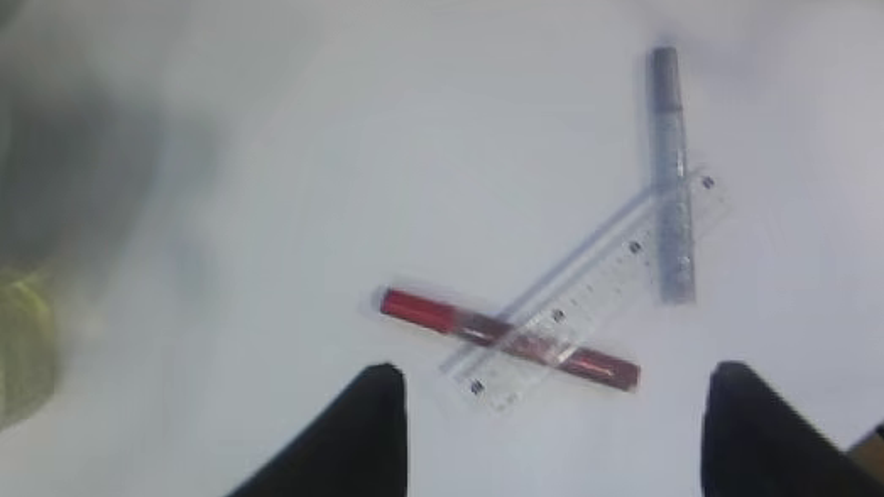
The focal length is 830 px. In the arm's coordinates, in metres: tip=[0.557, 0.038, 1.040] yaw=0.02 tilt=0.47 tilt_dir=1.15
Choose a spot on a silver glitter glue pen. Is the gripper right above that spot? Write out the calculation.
Silver glitter glue pen: at (666, 110)
Going straight down, the gripper lands at: (428, 299)
Offset right in the picture ≈ 0.115 m
Offset up in the picture ≈ 0.092 m
Picture right, in the arm's axes = (cos(yaw), sin(yaw)) = (cos(0.02), sin(0.02)) = (1.000, 0.020)
Picture up, in the arm's axes = (-sin(yaw), cos(yaw)) = (-0.020, 1.000)
Move = offset right · picture right + offset up · picture up = 0.115 · (1.000, 0.020) + 0.092 · (-0.020, 1.000) = (0.113, 0.094) m
Target = tip + move = (0.557, 0.038) + (0.113, 0.094) = (0.670, 0.132) m
Length of the move = √(0.113² + 0.094²) = 0.147 m
Lined up (within 0.02 m)? 0.147 ≥ 0.02, so no
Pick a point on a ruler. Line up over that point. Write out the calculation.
Ruler: at (614, 267)
Going straight down, the gripper lands at: (428, 299)
Offset right in the picture ≈ 0.091 m
Offset up in the picture ≈ 0.014 m
Picture right, in the arm's axes = (cos(yaw), sin(yaw)) = (cos(0.02), sin(0.02)) = (1.000, 0.020)
Picture up, in the arm's axes = (-sin(yaw), cos(yaw)) = (-0.020, 1.000)
Move = offset right · picture right + offset up · picture up = 0.091 · (1.000, 0.020) + 0.014 · (-0.020, 1.000) = (0.091, 0.016) m
Target = tip + move = (0.557, 0.038) + (0.091, 0.016) = (0.648, 0.054) m
Length of the move = √(0.091² + 0.016²) = 0.092 m
Lined up before the move (within 0.02 m)? 0.092 ≥ 0.02, so no
